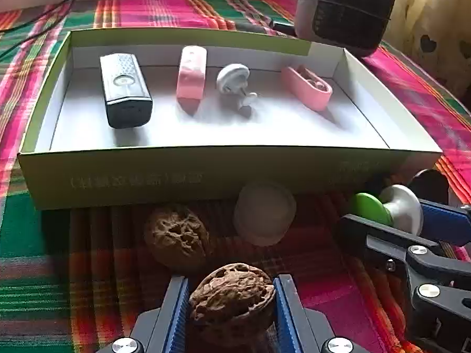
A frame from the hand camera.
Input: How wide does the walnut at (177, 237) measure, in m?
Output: 0.023 metres.
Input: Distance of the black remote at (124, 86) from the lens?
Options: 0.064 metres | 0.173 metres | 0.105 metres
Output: 0.173 metres
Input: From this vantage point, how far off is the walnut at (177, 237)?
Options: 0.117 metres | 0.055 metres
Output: 0.117 metres
